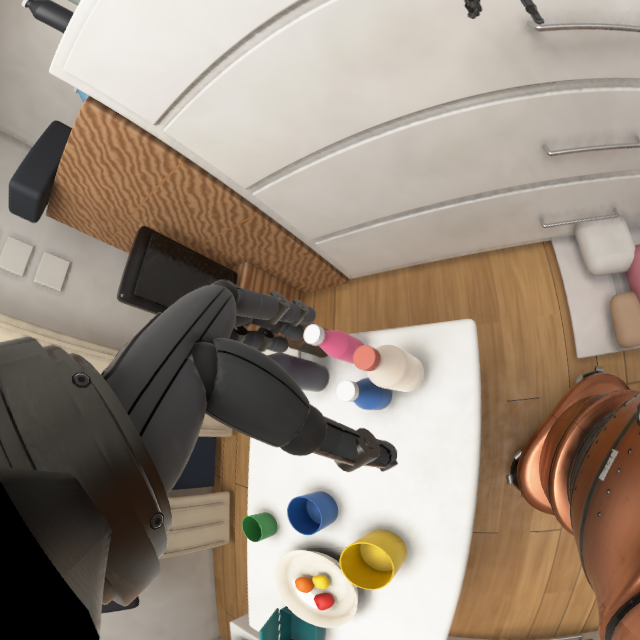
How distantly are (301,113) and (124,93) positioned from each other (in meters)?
0.488

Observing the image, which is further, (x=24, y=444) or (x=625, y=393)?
(x=625, y=393)

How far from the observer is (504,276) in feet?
3.608

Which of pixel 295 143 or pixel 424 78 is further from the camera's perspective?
pixel 295 143

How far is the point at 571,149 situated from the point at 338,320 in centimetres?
130.6

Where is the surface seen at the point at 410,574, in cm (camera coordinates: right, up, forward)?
(17.7, -49.9, 39.4)

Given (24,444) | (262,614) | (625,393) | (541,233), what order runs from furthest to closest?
(541,233) → (262,614) → (625,393) → (24,444)

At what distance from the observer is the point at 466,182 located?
0.778 m

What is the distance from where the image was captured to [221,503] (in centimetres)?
147.0

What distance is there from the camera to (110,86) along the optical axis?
431 mm

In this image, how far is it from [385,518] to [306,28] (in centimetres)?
100.1

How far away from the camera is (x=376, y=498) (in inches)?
19.36

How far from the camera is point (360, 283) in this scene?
60.26 inches

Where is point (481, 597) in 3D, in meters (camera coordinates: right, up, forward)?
(0.699, -1.201, 0.694)

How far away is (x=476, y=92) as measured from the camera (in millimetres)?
470

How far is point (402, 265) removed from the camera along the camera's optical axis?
1.376 meters

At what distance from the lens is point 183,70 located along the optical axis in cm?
44.8

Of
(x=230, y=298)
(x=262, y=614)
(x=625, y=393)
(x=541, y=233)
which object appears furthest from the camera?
(x=541, y=233)

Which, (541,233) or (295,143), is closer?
(295,143)

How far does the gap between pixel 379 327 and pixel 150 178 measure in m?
1.180

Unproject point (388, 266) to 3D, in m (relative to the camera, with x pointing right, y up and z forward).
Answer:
(0.334, 0.261, 1.373)

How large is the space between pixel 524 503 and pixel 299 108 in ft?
5.035

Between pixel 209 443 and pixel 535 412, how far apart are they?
1805mm
